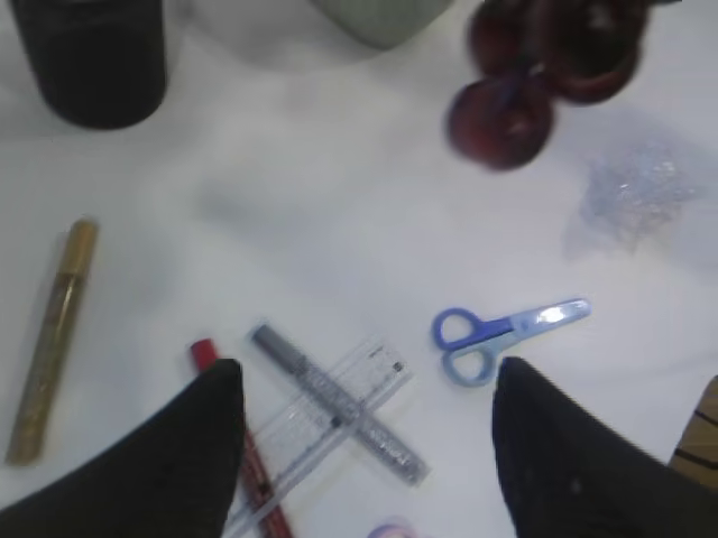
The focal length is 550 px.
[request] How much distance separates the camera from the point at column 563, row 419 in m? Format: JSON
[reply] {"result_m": 0.090}
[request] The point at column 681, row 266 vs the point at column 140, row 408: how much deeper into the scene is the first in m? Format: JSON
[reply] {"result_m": 0.143}
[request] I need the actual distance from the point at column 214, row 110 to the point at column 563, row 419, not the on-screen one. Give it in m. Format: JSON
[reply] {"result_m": 0.352}
